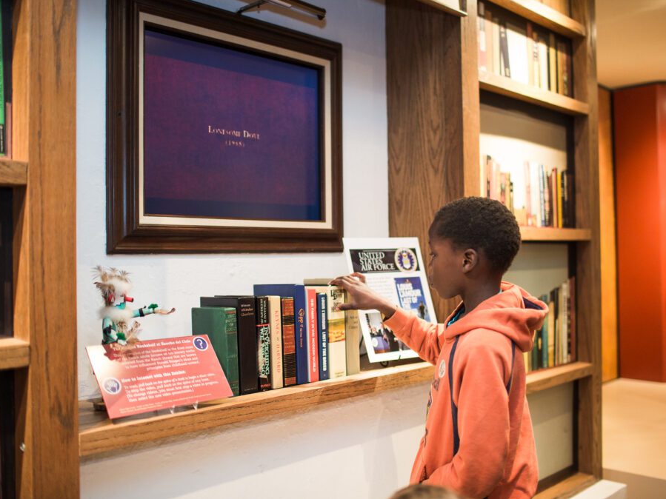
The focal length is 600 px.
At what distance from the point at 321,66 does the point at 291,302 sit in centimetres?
87

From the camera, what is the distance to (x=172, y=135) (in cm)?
162

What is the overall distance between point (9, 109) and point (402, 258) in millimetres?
1238

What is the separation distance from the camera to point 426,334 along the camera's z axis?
5.58 ft

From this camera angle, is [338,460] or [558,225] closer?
[338,460]

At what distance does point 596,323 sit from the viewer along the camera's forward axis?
264 centimetres

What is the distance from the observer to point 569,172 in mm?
2750

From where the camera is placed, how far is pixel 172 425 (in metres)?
1.26

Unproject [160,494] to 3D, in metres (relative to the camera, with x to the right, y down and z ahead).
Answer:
(-0.41, 0.58, 1.43)

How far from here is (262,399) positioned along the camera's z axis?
1.43 m

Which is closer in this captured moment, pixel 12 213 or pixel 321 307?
pixel 12 213

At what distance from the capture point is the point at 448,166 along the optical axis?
2.06 meters

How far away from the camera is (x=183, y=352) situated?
1.33 m

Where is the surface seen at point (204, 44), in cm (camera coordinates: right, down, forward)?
(-37, -58, 170)

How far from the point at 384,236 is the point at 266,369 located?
883 millimetres

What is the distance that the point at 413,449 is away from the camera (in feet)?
6.71

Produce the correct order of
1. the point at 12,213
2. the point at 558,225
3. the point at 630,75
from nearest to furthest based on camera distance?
the point at 12,213 < the point at 558,225 < the point at 630,75

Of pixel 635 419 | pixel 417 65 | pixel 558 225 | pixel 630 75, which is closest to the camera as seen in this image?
pixel 417 65

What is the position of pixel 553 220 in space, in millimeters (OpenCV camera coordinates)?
(941, -125, 2575)

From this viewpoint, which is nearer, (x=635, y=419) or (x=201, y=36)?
(x=201, y=36)

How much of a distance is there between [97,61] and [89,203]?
1.17ft

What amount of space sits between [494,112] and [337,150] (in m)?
0.76

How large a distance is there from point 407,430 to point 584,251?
1.24 meters
